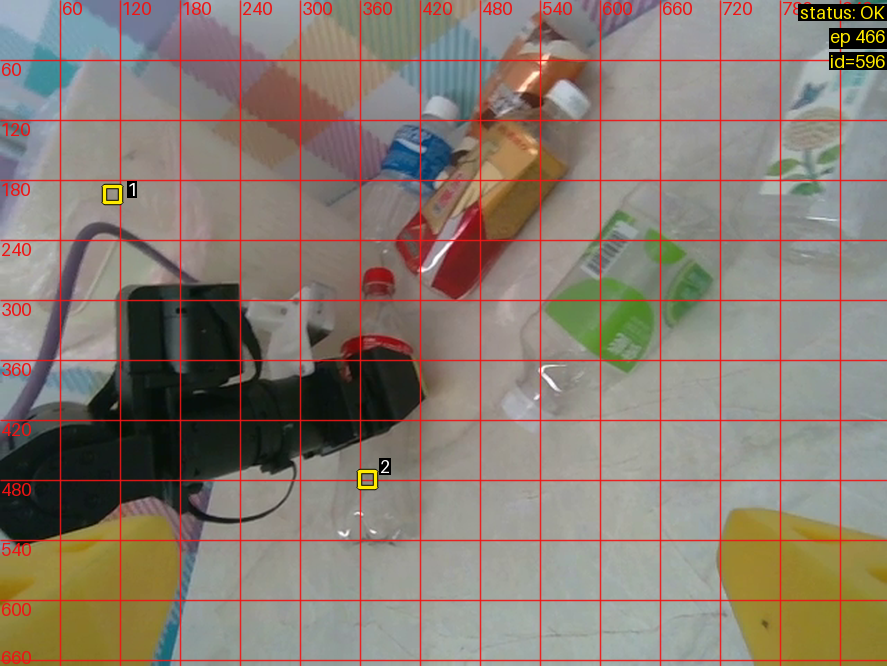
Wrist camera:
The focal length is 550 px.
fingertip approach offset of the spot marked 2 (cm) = 27.5
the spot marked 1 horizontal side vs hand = left
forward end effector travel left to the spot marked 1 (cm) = 31.4
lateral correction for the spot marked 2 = left
